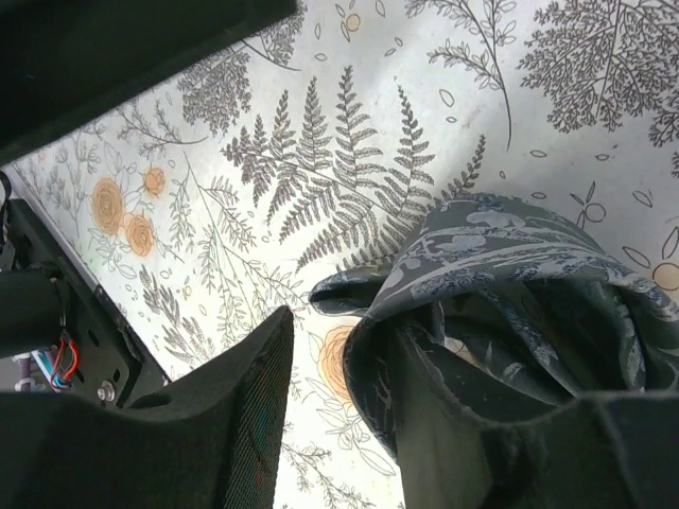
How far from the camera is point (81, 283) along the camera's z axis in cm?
34.4

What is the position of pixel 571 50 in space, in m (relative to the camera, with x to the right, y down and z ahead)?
(0.083, -0.073, 0.162)

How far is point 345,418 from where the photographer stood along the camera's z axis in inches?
9.04

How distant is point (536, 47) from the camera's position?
168 millimetres

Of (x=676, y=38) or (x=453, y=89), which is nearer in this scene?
(x=676, y=38)

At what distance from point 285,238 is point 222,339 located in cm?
8.0

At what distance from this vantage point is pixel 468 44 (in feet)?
0.59

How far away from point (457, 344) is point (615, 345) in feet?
0.18

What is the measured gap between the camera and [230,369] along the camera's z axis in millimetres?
90

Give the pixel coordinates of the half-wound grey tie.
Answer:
(525, 286)

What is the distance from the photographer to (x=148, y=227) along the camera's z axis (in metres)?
0.30

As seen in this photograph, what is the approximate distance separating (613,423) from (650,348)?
125mm

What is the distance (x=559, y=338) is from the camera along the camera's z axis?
16.3 centimetres

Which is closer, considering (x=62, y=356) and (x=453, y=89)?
(x=453, y=89)

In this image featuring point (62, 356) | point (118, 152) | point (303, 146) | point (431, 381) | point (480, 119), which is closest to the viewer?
point (431, 381)

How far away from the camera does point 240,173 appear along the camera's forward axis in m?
0.25

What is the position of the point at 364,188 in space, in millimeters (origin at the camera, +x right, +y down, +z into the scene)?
(11, -30, 212)

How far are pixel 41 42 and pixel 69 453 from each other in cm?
9.1
